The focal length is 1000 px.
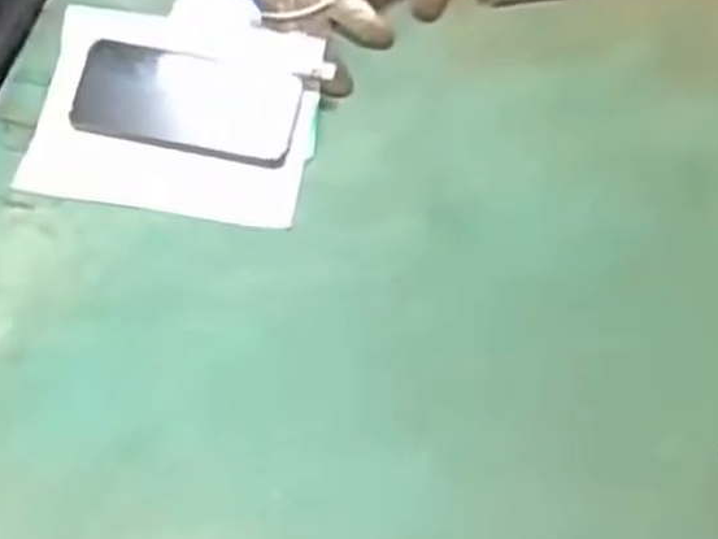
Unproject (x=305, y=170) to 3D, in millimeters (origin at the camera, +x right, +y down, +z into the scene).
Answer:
(-39, -71, 728)

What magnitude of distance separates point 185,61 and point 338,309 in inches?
9.60

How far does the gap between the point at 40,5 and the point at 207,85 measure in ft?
0.60

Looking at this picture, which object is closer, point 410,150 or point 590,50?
point 410,150

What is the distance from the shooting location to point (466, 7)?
2.922 feet

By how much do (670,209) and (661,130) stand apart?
0.09 metres

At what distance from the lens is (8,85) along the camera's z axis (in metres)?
0.77

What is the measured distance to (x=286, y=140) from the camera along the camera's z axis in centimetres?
73.6

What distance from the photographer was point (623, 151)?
0.76 meters

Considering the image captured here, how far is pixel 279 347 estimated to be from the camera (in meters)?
0.63

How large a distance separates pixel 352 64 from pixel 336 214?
16.8 cm

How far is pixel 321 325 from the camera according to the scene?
644mm

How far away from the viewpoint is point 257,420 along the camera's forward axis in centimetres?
59.1

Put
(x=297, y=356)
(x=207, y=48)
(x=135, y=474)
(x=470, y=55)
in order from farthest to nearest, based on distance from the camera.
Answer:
(x=470, y=55) > (x=207, y=48) > (x=297, y=356) > (x=135, y=474)

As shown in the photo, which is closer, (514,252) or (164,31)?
(514,252)

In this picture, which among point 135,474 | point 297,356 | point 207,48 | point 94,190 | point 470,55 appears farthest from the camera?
point 470,55

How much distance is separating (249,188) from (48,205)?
14.2cm

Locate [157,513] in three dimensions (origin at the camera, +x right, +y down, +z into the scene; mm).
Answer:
(-109, 134, 532)

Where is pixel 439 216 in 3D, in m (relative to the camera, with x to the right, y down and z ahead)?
(0.054, -0.037, 0.716)

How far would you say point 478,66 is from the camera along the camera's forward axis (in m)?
0.83

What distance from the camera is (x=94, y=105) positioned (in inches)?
28.86

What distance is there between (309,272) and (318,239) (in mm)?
31
